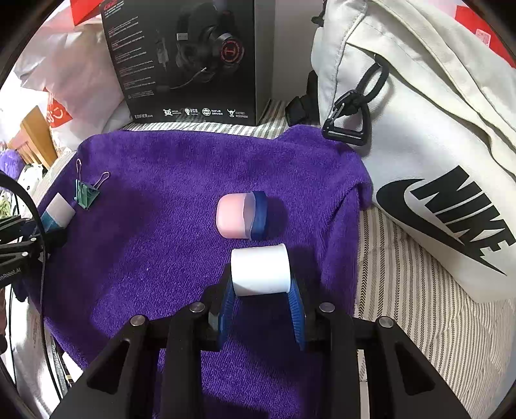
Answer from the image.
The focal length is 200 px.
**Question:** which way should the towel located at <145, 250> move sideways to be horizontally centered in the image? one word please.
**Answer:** right

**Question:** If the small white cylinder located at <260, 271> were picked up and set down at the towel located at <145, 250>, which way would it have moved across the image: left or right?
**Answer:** left

